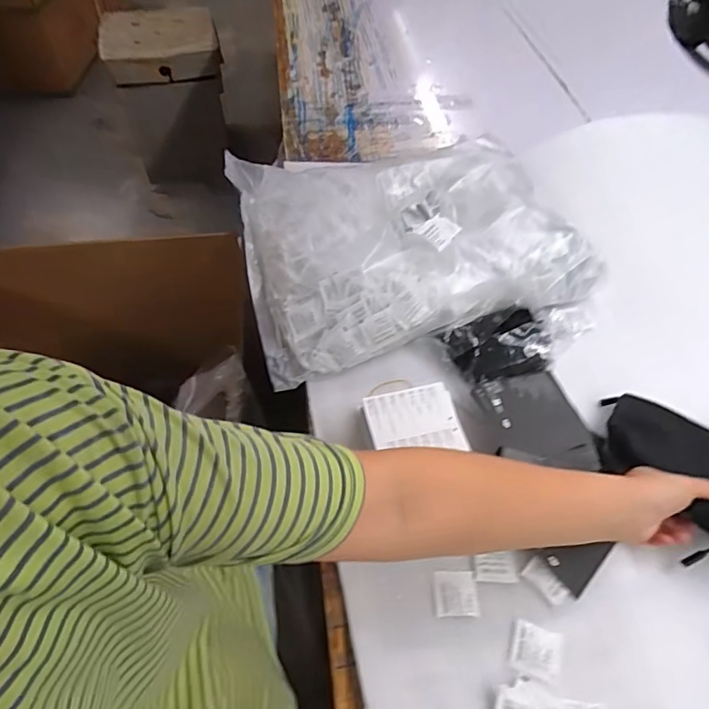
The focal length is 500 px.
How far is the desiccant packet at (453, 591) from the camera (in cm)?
46.6
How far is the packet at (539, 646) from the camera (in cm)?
44.0
